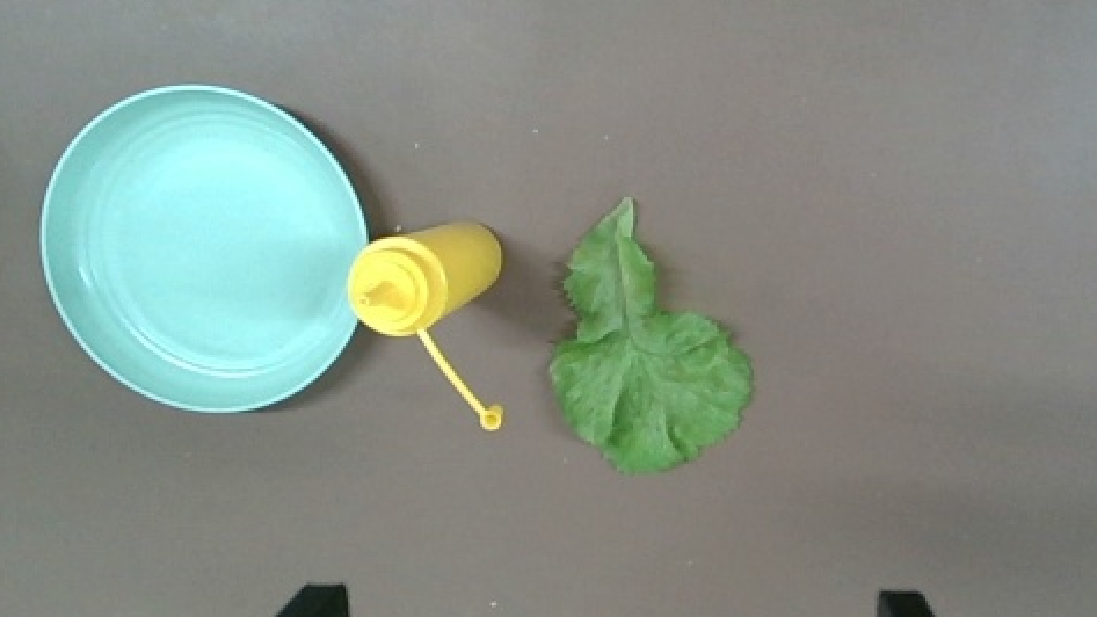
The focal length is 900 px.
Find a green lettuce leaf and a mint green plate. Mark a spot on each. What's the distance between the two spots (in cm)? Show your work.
Green lettuce leaf: pixel (652, 383), depth ≈ 56.1 cm
Mint green plate: pixel (202, 223), depth ≈ 55.4 cm
Difference in the image plane ≈ 29.6 cm
Depth difference = 56.1 − 55.4 = 0.7 cm
Total distance = √(difference in the image plane² + depth difference²) = √(29.6² + 0.7²) = 29.6 cm
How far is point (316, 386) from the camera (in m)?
0.57
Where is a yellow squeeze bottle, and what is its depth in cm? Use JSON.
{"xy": [413, 279], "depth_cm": 41.2}
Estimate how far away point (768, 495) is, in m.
0.58
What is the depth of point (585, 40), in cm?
54.0
